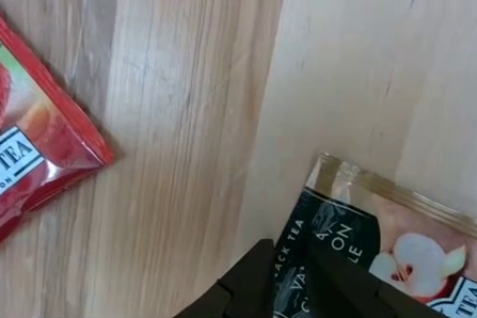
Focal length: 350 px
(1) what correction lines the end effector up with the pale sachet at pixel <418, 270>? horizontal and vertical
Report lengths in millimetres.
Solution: 38 mm to the right and 2 mm down.
